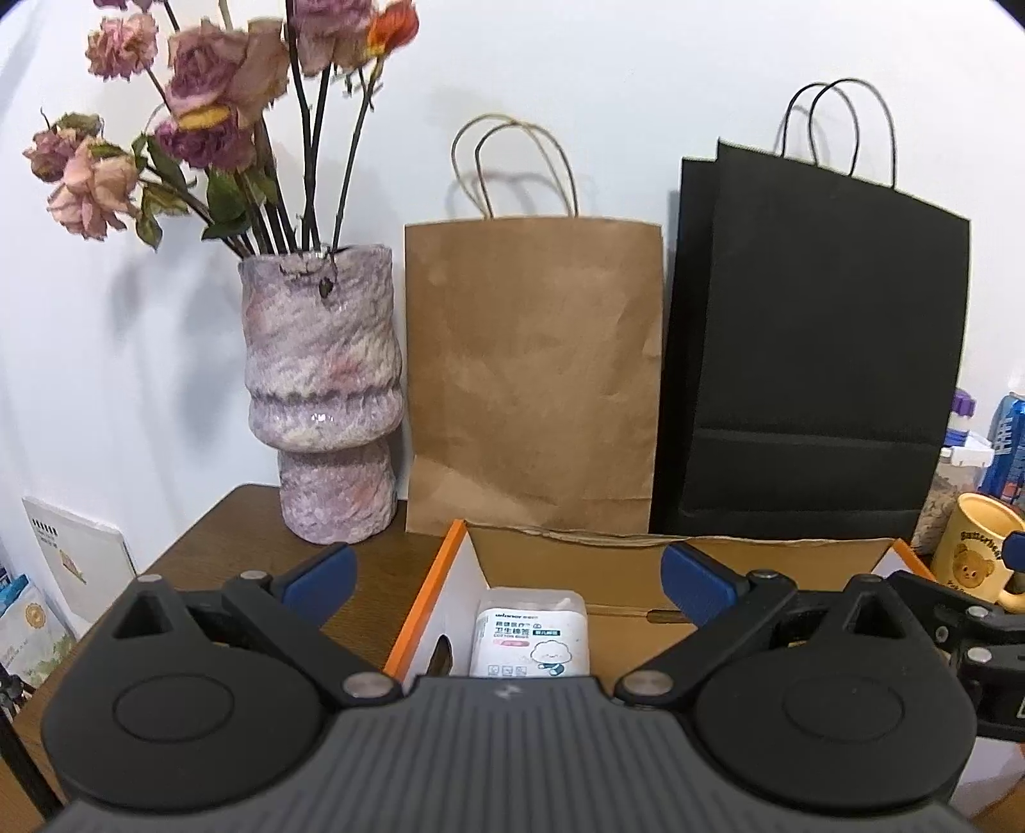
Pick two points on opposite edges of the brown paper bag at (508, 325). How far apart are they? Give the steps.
True size ≈ 20.1 cm
Edge pixels: (407, 325), (660, 325)
Apparent size = 660 - 407 = 253 px
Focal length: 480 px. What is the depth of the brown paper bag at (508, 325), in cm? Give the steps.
Distance from the camera = focal length × true size / apparent size = 480 × 20.1 / 253 = 38.1 cm
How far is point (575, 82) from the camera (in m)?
0.329
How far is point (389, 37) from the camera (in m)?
0.150
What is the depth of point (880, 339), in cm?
27.1
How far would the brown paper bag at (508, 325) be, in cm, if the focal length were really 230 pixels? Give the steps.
Distance from the camera = focal length × true size / apparent size = 230 × 20.1 / 253 = 18.3 cm
